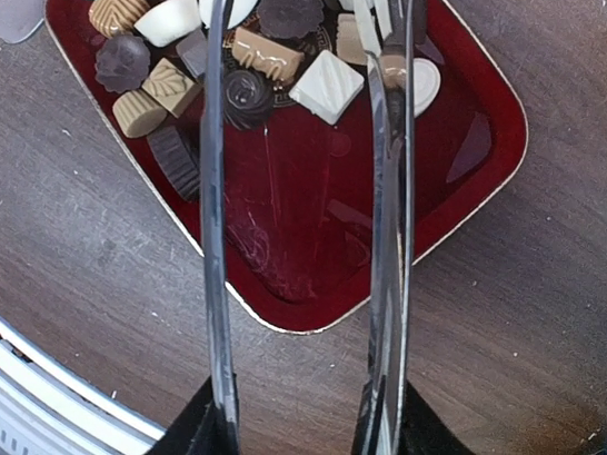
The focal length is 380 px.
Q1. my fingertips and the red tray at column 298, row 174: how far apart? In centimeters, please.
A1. The red tray at column 298, row 174 lies roughly 10.9 cm from the fingertips.

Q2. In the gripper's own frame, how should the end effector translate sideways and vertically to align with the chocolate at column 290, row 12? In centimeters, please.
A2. Aligning the claw with the chocolate at column 290, row 12 in the gripper frame takes 0.6 cm to the left and 9.5 cm up.

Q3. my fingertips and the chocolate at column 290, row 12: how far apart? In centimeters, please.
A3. The chocolate at column 290, row 12 lies roughly 14.9 cm from the fingertips.

